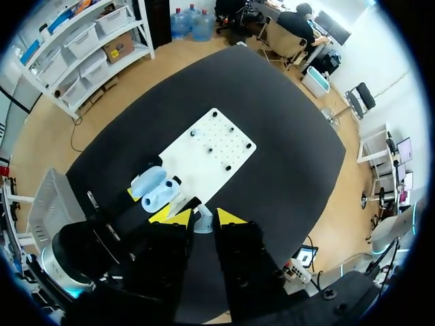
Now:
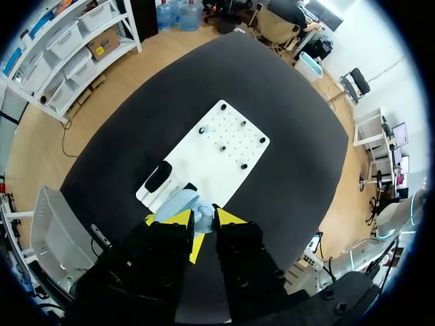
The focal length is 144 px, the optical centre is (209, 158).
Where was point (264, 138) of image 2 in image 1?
[250, 144]
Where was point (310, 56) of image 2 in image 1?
[318, 71]
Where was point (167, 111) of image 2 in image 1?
[165, 115]
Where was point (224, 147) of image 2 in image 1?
[211, 149]
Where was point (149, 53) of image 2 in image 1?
[161, 60]
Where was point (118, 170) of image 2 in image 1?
[118, 162]
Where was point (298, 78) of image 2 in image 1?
[297, 92]
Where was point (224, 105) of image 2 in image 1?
[215, 113]
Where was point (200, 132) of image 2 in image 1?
[192, 134]
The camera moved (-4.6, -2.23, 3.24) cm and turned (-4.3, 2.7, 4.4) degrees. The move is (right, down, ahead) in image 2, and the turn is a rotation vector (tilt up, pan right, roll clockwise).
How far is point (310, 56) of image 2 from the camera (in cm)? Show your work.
In image 1: (318, 71)
Lens distortion: too large to triangulate
Depth ≈ 131.2 cm
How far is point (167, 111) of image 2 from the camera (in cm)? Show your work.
In image 1: (165, 115)
Lens distortion: small
With the camera's turn undone = (165, 115) rotated by (4.3, -2.7, -4.4) degrees = (152, 106)
Shift in x = 152 - 167 = -15 px
Pixels from centre = 152 - 209 = -57 px
Depth = (focal length × move right - pixels from centre × move ahead) / shift = (144 × (-4.6) - (-57) × 3.24) / (-15) = (-662.4 - (-184.68)) / (-15) = -477.72 / (-15) = 31.8 cm
